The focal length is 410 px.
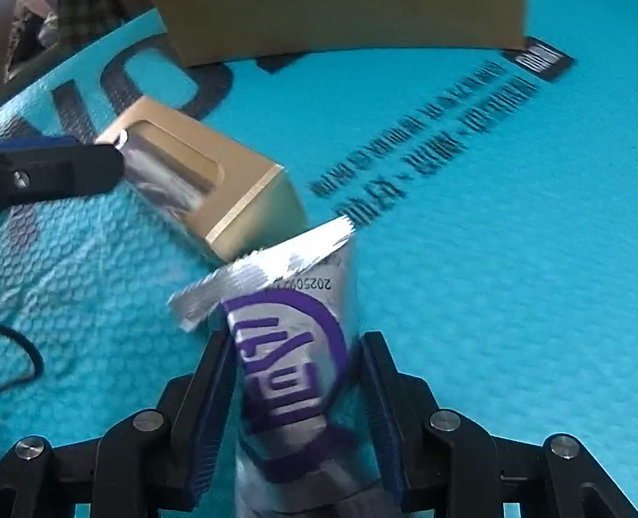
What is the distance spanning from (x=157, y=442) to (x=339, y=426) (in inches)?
1.96

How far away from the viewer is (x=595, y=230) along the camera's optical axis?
0.142 m

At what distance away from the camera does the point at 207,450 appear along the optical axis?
0.081 metres

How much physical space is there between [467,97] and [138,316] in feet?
0.634

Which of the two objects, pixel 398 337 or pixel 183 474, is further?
pixel 398 337

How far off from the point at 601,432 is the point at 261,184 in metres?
0.145

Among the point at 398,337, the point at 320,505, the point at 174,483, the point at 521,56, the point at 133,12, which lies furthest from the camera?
the point at 133,12

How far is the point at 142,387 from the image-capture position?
148 millimetres

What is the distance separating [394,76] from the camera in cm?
21.0

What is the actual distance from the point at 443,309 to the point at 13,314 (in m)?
0.216

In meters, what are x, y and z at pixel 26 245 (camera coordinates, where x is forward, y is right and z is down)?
(0.204, -0.178, -0.005)

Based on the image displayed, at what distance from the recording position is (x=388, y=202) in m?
0.170

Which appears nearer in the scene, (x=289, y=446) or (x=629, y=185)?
(x=289, y=446)

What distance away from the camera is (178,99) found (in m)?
0.241

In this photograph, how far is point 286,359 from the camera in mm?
107

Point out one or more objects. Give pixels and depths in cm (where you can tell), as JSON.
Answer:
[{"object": "cable", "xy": [38, 361]}, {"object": "silver-and-purple snack packet", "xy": [293, 378], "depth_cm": 10.5}]

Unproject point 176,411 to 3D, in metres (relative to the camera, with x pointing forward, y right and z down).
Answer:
(0.082, -0.031, 0.034)

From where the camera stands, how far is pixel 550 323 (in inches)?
5.12
